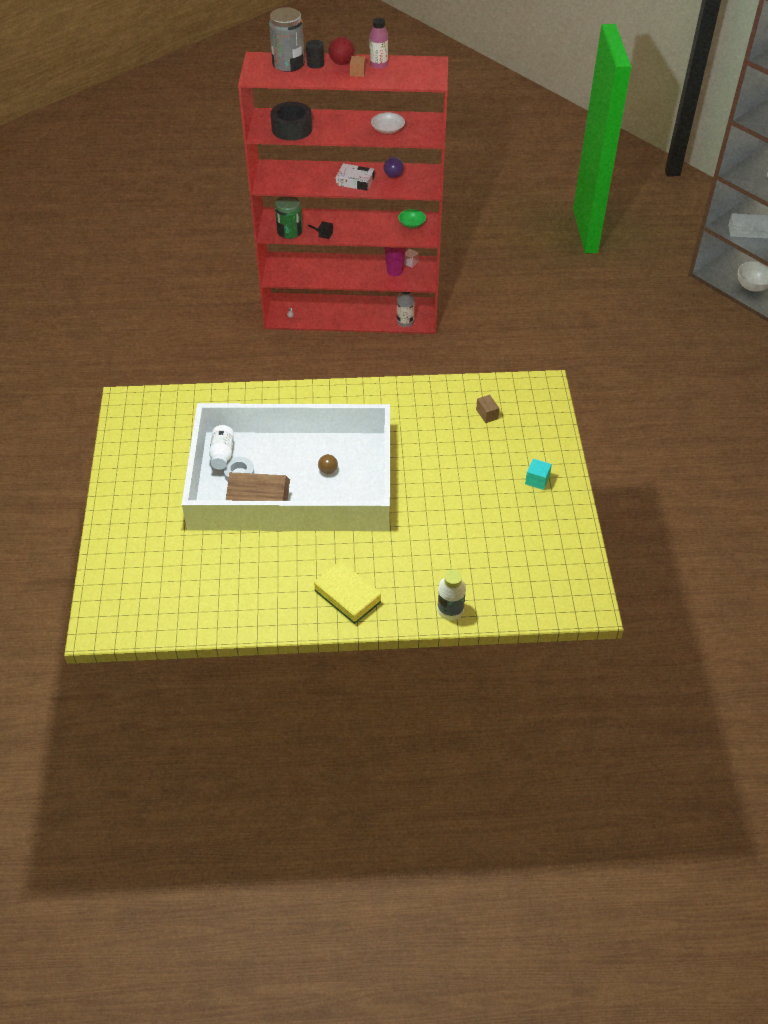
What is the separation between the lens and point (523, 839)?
245.7cm

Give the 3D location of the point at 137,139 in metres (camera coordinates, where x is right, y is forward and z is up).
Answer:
(-0.902, 4.163, 1.363)

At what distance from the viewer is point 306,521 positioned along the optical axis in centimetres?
211.3

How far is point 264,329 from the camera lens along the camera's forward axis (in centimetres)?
350.3

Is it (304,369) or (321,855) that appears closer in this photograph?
(321,855)

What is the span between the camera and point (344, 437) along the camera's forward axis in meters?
2.28

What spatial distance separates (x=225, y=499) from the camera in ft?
7.03

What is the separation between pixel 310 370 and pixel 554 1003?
6.182ft

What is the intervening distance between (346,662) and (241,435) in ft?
2.35

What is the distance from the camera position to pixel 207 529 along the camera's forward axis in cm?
213.4

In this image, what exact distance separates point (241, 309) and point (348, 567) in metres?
1.73

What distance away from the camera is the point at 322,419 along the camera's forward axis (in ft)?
7.42

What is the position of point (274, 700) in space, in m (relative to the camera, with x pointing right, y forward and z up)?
(-0.257, 2.675, -0.443)

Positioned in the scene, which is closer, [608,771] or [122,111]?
[608,771]

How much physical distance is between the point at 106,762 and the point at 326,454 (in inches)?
36.51

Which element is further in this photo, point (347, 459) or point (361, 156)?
point (361, 156)

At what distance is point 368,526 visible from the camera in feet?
6.97
